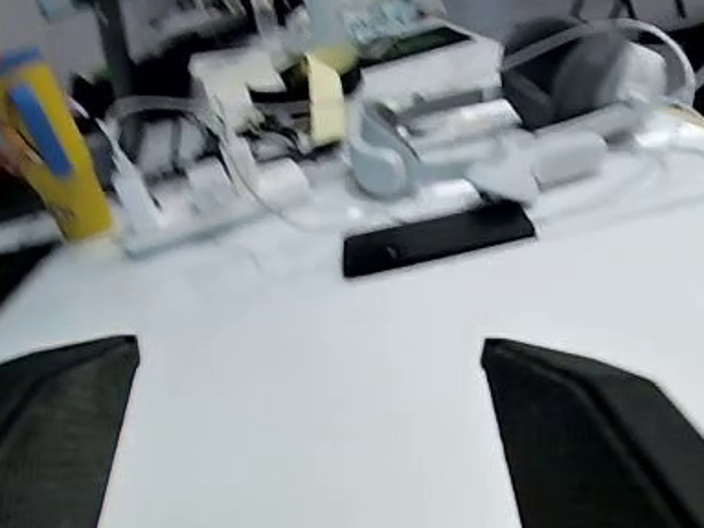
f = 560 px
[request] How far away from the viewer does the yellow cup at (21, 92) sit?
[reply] 616 millimeters.
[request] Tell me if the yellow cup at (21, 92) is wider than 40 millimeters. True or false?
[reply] True.
